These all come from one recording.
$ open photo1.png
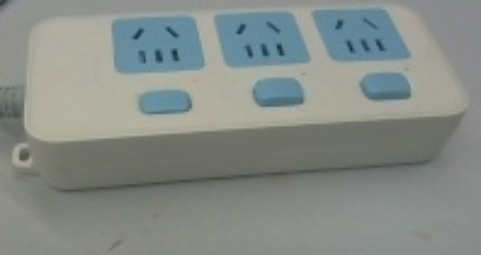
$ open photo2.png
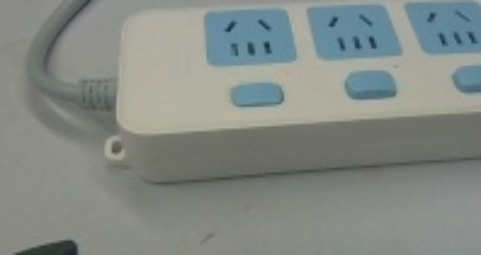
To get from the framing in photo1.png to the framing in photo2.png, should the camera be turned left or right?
left
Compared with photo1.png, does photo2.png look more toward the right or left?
left
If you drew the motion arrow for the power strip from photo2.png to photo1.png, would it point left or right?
left
